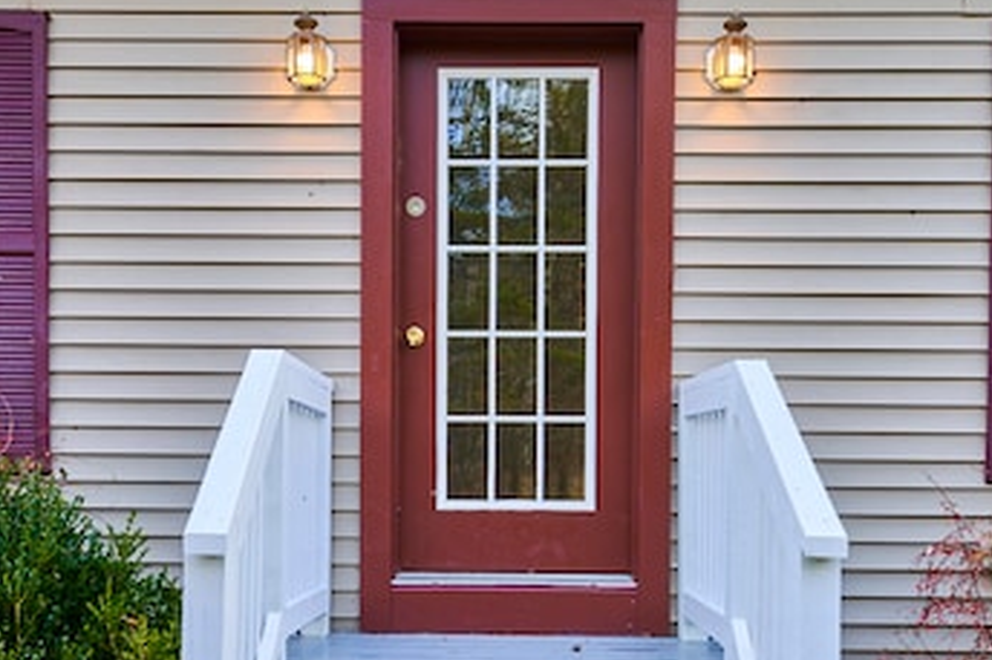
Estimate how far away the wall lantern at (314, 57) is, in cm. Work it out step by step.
Endpoints: (309, 12), (308, 93)
Physical size ~ 26.0 cm
Size in the image = sqrt((309 - 308)**2 + (93 - 12)**2) = 81 px
Focal length ~ 1330 px
Distance = focal length * physical size / size in the image = 1330 * 26.0 / 81 = 426.9 cm
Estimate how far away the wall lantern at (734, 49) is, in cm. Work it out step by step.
Endpoints: (732, 14), (731, 94)
Physical size ~ 26.0 cm
Size in the image = sqrt((732 - 731)**2 + (94 - 14)**2) = 80 px
Distance = focal length * physical size / size in the image = 1330 * 26.0 / 80 = 432.2 cm
